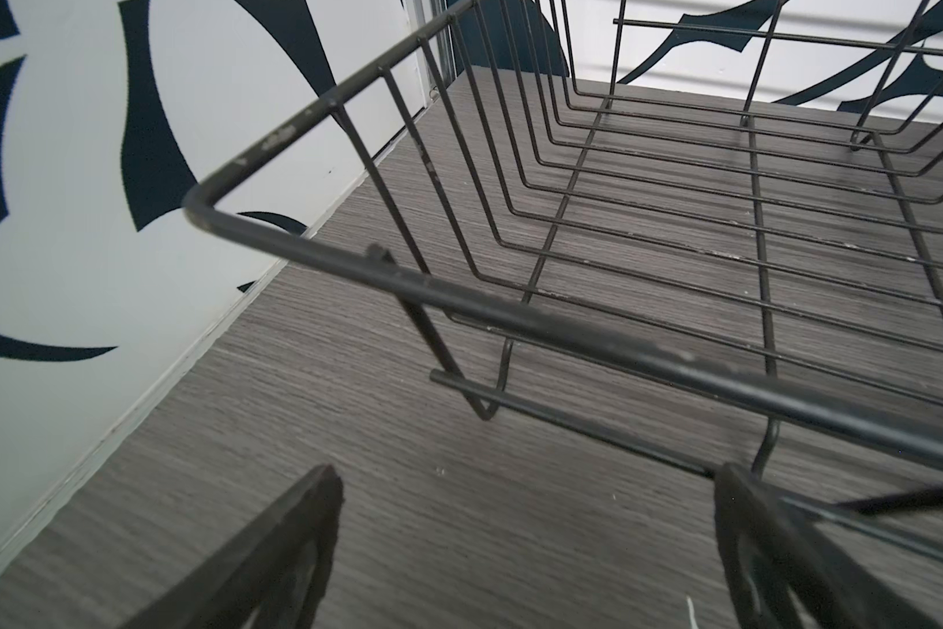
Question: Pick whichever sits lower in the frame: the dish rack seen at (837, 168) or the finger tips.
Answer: the finger tips

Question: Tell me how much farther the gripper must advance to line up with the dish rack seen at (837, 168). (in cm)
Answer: 23 cm

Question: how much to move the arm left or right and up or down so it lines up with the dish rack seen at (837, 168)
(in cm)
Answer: right 24 cm, up 2 cm

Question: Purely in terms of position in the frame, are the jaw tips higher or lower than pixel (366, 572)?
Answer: higher

